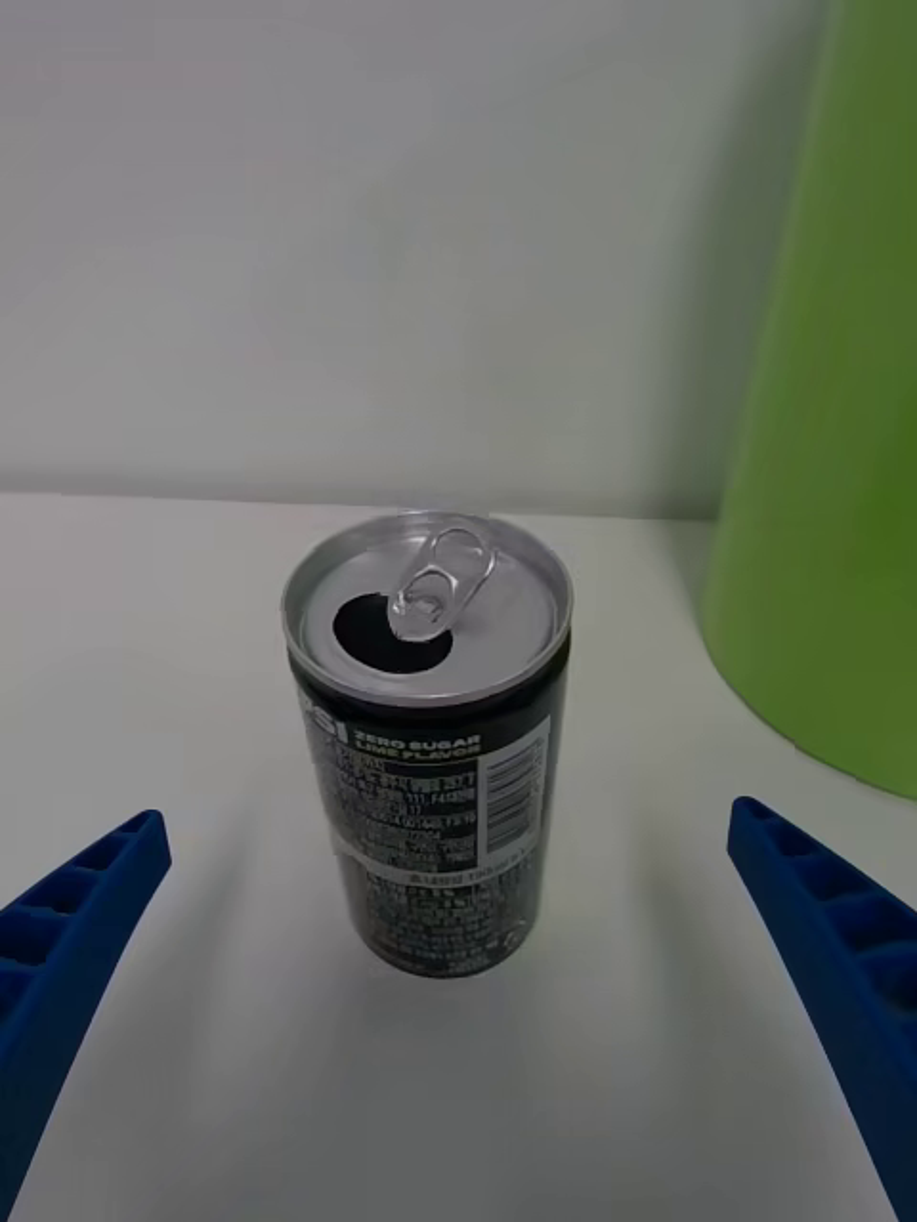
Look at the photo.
- What's the actual width across the can?
- 4.7 cm
- How far back from the lens is the can?
- 12.2 cm
